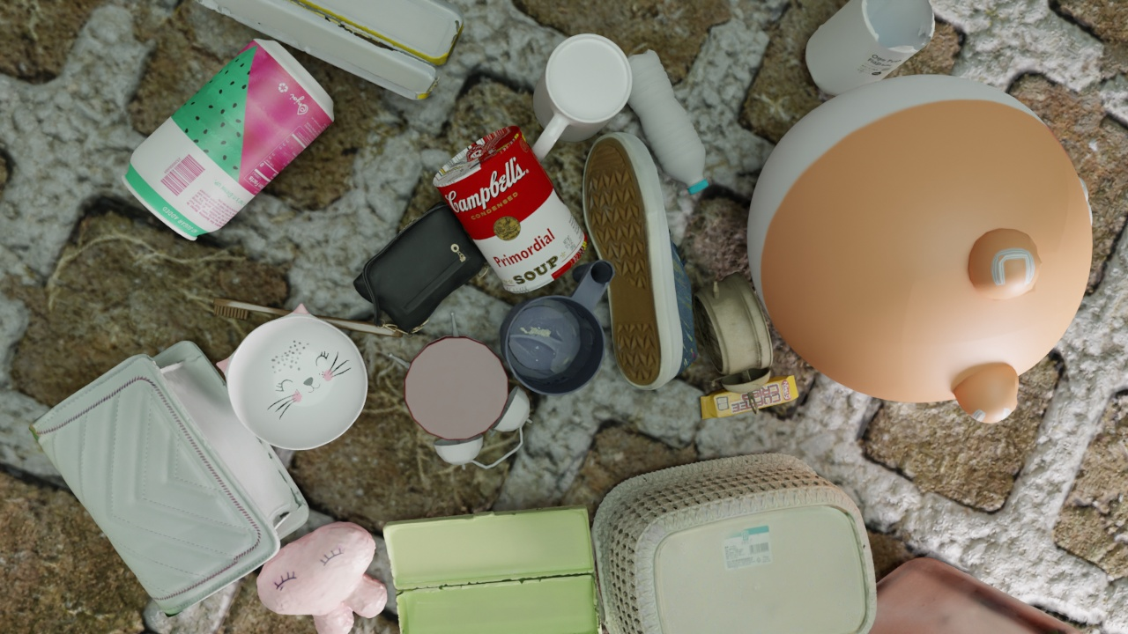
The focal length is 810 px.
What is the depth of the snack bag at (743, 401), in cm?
78.8
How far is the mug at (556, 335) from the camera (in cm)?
71.4
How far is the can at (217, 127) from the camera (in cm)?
67.5
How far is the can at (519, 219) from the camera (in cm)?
69.7
